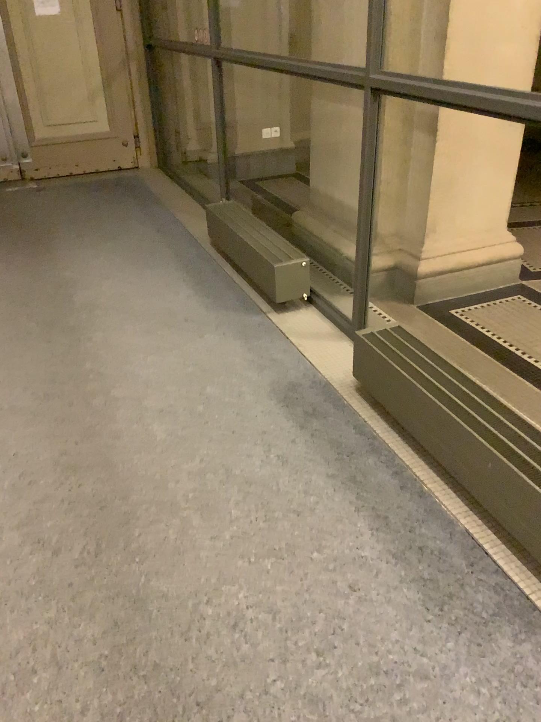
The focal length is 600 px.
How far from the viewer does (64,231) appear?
4.46 meters

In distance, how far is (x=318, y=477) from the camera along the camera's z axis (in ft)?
6.77

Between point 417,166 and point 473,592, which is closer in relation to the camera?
point 473,592

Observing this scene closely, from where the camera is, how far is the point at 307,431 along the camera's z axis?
7.48 feet

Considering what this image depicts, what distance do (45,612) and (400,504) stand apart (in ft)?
3.60

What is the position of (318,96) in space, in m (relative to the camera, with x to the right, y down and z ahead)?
(0.26, -1.37, 3.18)

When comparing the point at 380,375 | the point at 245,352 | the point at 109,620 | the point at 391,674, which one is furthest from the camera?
the point at 245,352

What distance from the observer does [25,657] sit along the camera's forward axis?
1514mm

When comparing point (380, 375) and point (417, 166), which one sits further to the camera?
point (417, 166)

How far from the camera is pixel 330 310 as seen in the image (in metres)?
3.03

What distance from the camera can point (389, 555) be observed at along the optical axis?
175 cm

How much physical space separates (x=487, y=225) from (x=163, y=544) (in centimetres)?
248

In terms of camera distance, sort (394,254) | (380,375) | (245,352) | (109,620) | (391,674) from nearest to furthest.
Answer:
1. (391,674)
2. (109,620)
3. (380,375)
4. (245,352)
5. (394,254)

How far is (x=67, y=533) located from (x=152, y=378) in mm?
913

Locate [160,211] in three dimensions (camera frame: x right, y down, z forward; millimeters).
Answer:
(-869, -1131, 4773)

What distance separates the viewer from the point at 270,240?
336 cm

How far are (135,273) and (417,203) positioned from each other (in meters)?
1.74

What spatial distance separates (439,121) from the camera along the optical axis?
291 cm

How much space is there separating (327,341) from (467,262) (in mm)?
1018

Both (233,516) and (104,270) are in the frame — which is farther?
(104,270)

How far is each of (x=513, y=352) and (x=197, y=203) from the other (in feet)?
9.97

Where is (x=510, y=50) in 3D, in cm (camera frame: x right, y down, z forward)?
(117, -147, 291)

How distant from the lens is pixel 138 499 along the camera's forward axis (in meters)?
1.99
